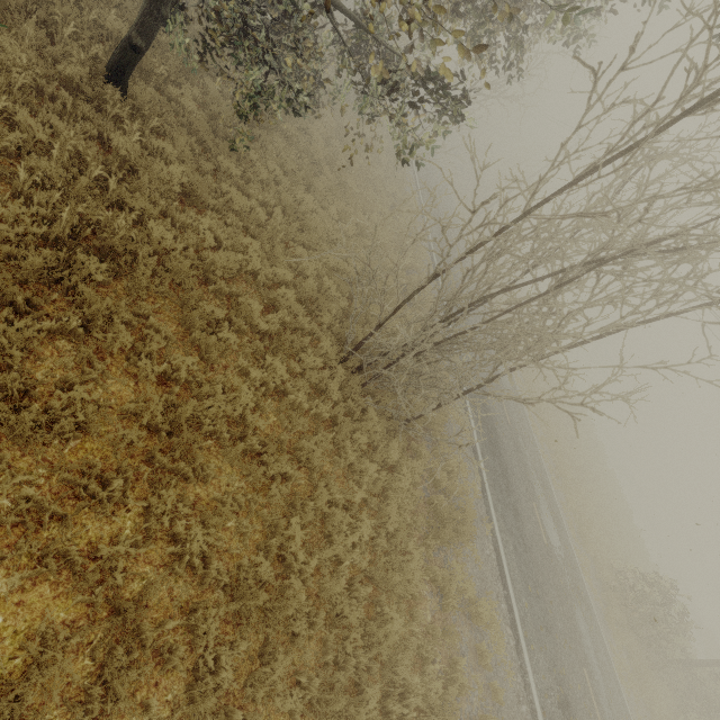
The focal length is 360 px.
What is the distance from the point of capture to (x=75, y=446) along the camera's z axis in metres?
4.58

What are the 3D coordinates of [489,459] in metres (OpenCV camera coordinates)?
(4.75, 3.64, 13.17)

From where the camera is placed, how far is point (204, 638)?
14.3 ft

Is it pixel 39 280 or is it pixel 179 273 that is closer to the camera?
pixel 39 280

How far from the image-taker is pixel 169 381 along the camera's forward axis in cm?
588

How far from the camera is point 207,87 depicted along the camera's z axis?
1060 cm

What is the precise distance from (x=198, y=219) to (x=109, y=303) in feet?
12.5

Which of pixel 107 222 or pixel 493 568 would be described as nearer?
pixel 107 222

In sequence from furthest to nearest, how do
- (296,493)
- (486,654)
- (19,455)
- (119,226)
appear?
(486,654) → (296,493) → (119,226) → (19,455)

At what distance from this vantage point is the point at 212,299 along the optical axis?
7.31 meters

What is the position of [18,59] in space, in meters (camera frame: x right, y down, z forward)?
(-5.48, -4.83, 5.78)

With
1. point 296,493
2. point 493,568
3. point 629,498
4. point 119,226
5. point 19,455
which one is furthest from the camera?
point 629,498

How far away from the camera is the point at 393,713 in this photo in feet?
19.3

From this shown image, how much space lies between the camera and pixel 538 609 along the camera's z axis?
10719 mm

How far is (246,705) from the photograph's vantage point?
4684 millimetres

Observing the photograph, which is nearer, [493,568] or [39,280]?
[39,280]

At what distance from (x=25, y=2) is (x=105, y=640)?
10.8m

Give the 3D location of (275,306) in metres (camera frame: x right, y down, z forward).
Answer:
(-2.05, -1.29, 8.69)

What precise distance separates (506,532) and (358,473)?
22.0 feet

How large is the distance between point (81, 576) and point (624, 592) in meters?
21.9

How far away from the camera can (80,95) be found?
6754 mm
